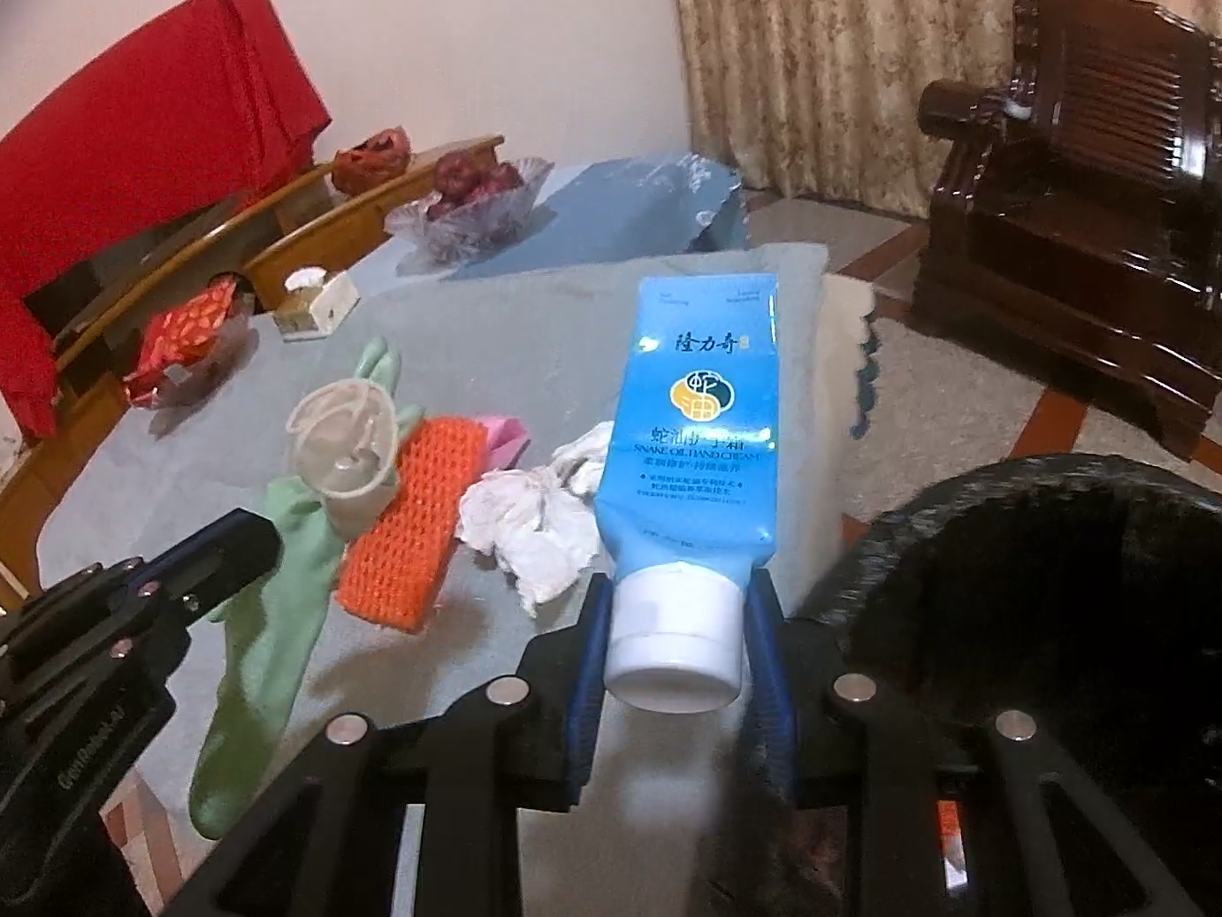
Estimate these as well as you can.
Prompt: From the viewpoint of someone looking back toward the camera, is the pale green rubber glove near (272, 617) on their right or left?
Response: right

Prompt: Would pushing the pale green rubber glove near (272, 617) toward the white tissue near (533, 522) send it rightward in this image?
Response: yes

Prompt: If a fog effect that thickens with distance were added to this image, which of the white tissue near (533, 522) or the blue tube near (685, 506) would look more washed out?
Response: the white tissue

